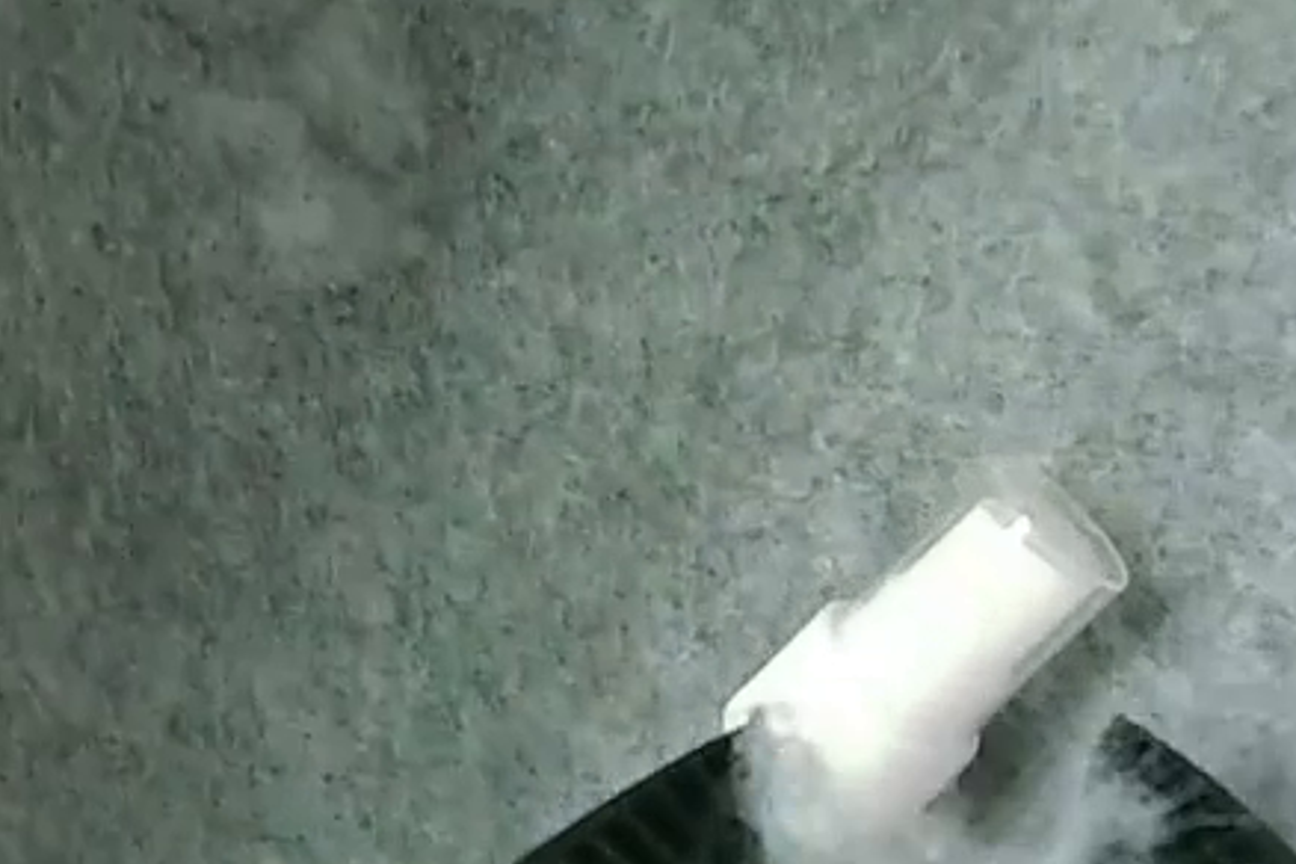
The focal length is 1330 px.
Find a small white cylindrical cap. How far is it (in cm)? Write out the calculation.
Location: (933, 652)
Opposite edges: (821, 760), (1076, 504)
Size in the image = sqrt((1076 - 821)**2 + (760 - 504)**2) = 361 px
Physical size ~ 3.8 cm
Depth = focal length * physical size / size in the image = 1330 * 3.8 / 361 = 14.0 cm
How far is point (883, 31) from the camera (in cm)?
14.1
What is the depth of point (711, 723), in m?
0.17
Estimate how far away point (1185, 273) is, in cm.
13.1
